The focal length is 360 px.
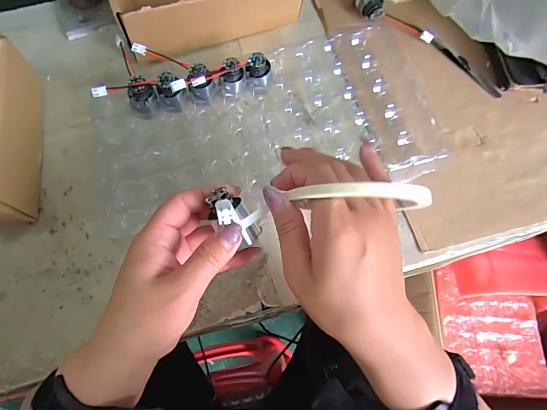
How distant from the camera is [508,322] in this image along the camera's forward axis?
853mm

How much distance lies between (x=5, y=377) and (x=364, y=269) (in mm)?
323

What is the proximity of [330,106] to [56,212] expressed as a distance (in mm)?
314

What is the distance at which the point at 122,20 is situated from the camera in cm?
34.5

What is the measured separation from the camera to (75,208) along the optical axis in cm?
34.8

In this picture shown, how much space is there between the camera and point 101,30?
42.3 centimetres

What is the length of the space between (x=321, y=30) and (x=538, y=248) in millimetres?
773

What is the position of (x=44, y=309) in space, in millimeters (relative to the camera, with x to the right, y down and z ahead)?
(-214, 97, 314)

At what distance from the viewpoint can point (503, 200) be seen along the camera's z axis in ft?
1.259

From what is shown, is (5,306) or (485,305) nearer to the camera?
(5,306)

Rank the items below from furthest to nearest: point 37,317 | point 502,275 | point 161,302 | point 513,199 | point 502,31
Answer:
point 502,275
point 513,199
point 502,31
point 37,317
point 161,302

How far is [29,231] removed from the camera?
33.8cm

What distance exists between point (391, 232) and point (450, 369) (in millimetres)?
94

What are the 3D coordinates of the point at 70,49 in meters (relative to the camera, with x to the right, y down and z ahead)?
(-0.247, -0.189, 0.413)

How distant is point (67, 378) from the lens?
0.700ft

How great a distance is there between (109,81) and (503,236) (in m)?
0.459

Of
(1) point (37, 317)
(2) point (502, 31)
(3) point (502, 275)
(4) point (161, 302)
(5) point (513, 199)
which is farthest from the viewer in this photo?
(3) point (502, 275)

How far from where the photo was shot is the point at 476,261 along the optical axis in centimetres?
83.7

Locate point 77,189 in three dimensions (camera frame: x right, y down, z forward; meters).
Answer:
(-0.206, -0.016, 0.357)

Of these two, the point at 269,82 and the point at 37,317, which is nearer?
the point at 37,317

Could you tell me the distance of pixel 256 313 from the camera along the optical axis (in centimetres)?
33.1

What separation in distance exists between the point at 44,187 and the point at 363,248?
1.074 feet

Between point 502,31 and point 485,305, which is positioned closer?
point 502,31
